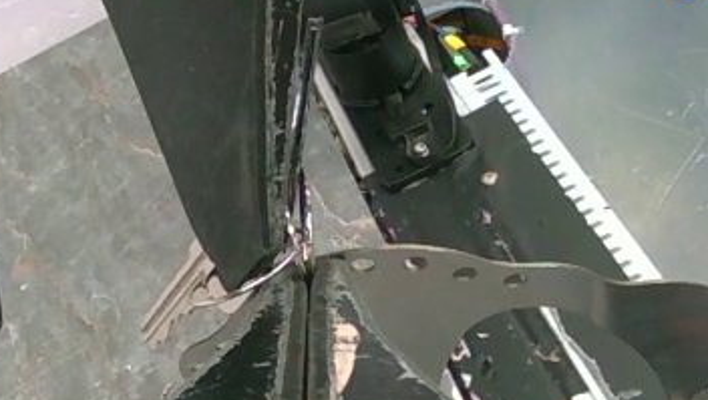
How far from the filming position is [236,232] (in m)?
0.130

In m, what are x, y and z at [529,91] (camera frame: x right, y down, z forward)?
(0.123, -0.077, 0.615)

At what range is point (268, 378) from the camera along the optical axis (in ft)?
0.314

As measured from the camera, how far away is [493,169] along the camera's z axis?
58.3 centimetres

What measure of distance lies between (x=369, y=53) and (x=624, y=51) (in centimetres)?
17.9

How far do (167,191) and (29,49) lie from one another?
311 millimetres

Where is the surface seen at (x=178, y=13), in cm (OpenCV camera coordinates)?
(-2.7, -2.9, 13.2)

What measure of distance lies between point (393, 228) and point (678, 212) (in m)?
0.178

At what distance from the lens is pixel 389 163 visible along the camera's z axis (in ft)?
1.989

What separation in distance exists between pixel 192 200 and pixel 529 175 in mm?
456

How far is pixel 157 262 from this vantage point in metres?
0.633

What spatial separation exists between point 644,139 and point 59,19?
1.916 ft

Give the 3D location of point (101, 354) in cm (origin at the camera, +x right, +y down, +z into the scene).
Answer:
(-17.6, 10.7, 59.9)

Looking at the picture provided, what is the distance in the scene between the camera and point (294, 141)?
12.7cm

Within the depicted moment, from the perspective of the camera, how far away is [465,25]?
26.44 inches

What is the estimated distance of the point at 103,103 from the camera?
0.759 m

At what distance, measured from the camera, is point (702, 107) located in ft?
1.841
